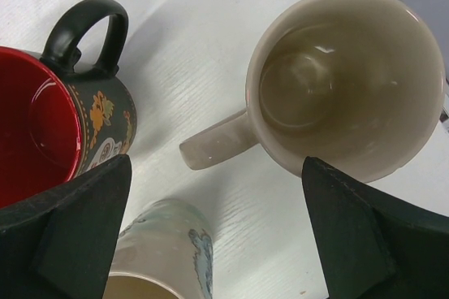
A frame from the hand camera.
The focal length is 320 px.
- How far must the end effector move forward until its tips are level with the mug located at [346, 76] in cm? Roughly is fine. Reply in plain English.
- 10 centimeters in the pointing direction.
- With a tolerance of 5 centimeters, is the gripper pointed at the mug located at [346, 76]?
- nope
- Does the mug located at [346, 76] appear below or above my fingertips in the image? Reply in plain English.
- The mug located at [346, 76] appears above the fingertips in the image.
